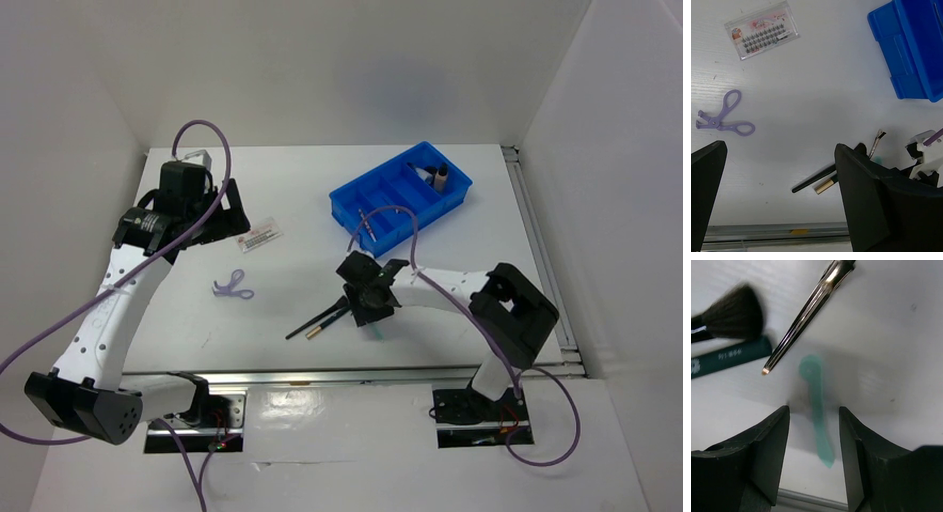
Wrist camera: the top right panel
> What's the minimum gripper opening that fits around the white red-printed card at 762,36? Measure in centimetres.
6.5
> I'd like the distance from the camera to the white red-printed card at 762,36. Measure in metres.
0.375
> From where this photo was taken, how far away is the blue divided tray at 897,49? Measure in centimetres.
38.7
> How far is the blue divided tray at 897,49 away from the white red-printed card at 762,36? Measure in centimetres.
24.5
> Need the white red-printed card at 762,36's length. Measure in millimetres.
116
